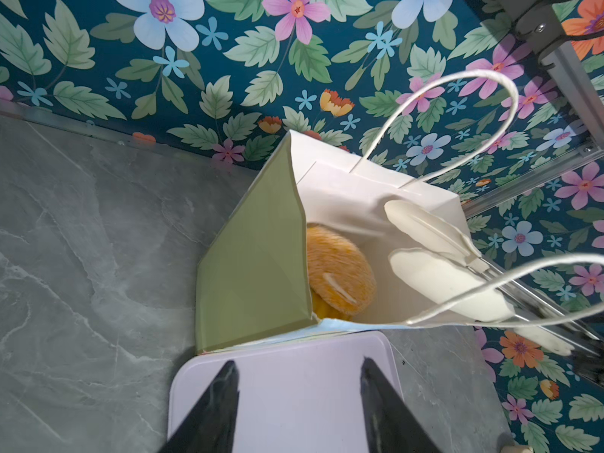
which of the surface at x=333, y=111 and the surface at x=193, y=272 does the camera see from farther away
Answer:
surface at x=333, y=111
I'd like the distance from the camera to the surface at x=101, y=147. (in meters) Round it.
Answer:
0.36
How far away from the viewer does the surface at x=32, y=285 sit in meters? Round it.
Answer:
0.26
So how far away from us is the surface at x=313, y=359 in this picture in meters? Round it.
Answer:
0.40
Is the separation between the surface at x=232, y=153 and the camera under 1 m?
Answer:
yes
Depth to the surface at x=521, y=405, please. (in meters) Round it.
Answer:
0.64
